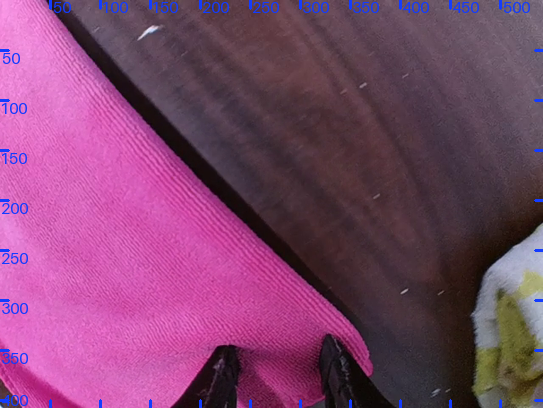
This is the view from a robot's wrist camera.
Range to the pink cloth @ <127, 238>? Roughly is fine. 9 cm.
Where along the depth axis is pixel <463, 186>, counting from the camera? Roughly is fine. 9 cm.
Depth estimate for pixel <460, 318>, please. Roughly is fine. 9 cm.
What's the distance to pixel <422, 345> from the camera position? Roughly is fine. 10 cm.
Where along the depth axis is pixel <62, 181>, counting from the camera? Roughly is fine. 9 cm.
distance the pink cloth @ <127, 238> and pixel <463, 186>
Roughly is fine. 12 cm.
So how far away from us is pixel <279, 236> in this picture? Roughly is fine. 9 cm.
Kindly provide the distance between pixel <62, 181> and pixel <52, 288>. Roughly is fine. 5 cm.
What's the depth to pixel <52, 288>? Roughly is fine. 9 cm.
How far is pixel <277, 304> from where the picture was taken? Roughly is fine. 9 cm.
